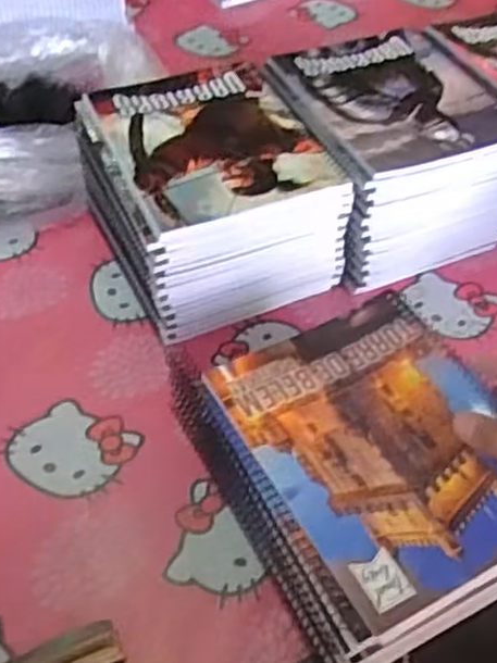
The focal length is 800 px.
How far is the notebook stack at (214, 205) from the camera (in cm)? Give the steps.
Edges: (179, 75), (259, 314)
Physical size ~ 20.8 cm
Size in pixels = sqrt((259 - 179)**2 + (314 - 75)**2) = 252 px
Distance from the camera = focal length * physical size / size in pixels = 800 * 20.8 / 252 = 66.0 cm
